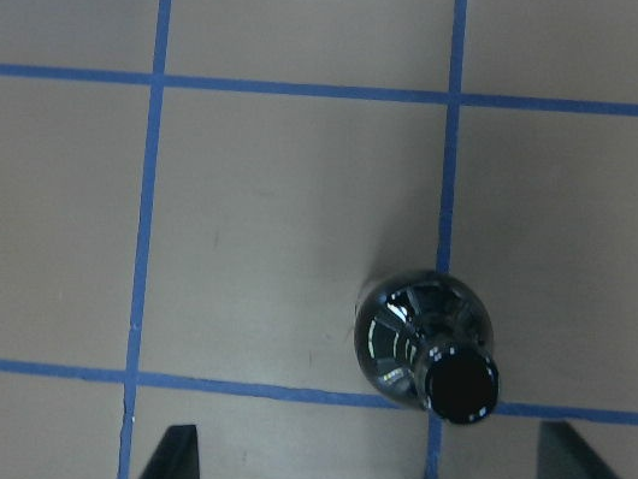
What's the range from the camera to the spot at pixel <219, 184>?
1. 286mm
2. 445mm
2.

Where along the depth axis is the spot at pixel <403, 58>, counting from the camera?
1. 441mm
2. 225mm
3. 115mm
1.

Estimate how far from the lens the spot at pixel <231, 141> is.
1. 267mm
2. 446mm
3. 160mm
2.

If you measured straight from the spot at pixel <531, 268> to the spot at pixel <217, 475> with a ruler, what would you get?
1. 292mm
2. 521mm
1.

